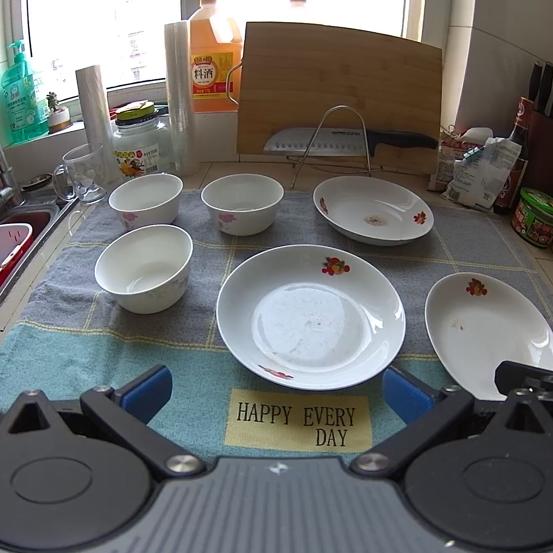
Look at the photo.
Query: Measure the width of the plate at pixel <307, 316> from the image. Reply in plain English.
Result: The breadth of the plate at pixel <307, 316> is about 17.9 cm.
Query: How far does the plate at pixel <307, 316> sit from the wooden cutting board at pixel <299, 69>? Reply in plain English.
Result: Straight-line distance, the wooden cutting board at pixel <299, 69> to the plate at pixel <307, 316>: 41.0 cm.
Query: Which sits further from the lens, the plate at pixel <307, 316> or the wooden cutting board at pixel <299, 69>? Reply in plain English.
Result: Looking at the wooden cutting board at pixel <299, 69> and the plate at pixel <307, 316>, the one further back is the wooden cutting board.
